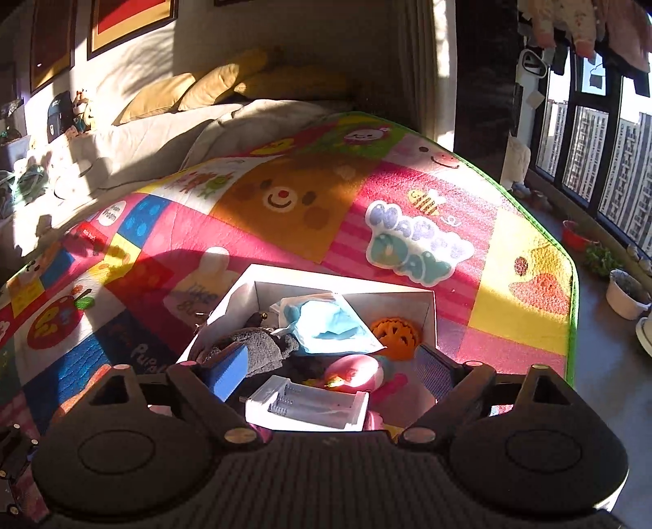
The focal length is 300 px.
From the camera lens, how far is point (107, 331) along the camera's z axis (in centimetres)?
30.7

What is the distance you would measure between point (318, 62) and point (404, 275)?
3.196ft

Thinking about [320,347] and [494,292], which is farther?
[494,292]

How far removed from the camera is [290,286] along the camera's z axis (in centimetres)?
31.4

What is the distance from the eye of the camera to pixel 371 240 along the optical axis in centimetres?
37.9

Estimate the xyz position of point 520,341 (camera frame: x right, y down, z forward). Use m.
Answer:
(0.219, 0.077, 0.292)

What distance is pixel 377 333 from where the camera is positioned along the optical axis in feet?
0.965

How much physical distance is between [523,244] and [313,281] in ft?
0.974

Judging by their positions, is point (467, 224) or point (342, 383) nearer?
point (342, 383)

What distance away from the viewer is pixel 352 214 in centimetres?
39.4

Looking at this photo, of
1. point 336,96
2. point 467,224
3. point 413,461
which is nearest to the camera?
point 413,461

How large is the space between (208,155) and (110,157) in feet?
2.552

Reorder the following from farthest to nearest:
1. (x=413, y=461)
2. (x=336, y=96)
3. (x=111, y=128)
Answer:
(x=111, y=128) → (x=336, y=96) → (x=413, y=461)

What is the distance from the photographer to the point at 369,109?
36.86 inches

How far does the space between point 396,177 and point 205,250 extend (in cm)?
29.4

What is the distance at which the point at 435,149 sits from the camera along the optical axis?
18.39 inches

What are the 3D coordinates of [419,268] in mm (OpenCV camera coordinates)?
(110, -8, 360)

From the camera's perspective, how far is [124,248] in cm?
44.1

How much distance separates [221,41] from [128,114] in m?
0.539

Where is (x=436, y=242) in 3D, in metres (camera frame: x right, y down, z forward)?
(0.136, -0.041, 0.370)

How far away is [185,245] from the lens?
418 mm

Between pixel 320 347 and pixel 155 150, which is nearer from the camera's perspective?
pixel 320 347

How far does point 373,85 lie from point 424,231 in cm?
79.9
